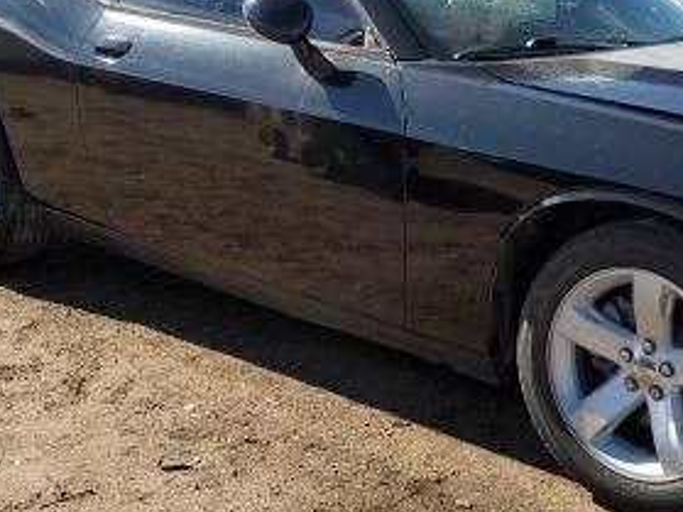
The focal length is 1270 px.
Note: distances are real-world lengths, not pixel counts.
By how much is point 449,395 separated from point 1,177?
2.01 metres

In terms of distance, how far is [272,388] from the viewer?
163 inches

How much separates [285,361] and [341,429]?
0.57 metres

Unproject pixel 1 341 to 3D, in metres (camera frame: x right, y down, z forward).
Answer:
(-1.18, 0.30, 4.66)

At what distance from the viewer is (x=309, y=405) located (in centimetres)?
401

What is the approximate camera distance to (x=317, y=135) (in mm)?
3726

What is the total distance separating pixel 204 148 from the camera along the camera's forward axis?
4087mm

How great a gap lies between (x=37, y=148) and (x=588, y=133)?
2.32m

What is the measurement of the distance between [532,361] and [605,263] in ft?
1.20

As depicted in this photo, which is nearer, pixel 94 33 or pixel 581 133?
pixel 581 133

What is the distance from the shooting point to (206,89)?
4.04m

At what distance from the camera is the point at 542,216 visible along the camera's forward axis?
3.27 metres

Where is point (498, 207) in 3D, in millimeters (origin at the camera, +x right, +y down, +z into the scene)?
(414, -129, 3345)

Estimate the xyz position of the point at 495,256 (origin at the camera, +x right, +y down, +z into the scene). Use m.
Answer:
(0.41, 0.00, 3.39)

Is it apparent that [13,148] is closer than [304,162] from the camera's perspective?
No

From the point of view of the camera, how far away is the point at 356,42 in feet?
12.3

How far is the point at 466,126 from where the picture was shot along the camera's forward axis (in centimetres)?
341

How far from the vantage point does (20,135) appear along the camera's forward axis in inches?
190

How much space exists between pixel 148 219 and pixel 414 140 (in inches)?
49.3

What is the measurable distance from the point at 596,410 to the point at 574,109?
0.78m

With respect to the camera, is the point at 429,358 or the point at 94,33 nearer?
the point at 429,358

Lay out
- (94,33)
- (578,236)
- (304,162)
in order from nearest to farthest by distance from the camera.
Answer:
(578,236)
(304,162)
(94,33)

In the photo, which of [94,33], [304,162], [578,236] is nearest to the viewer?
[578,236]
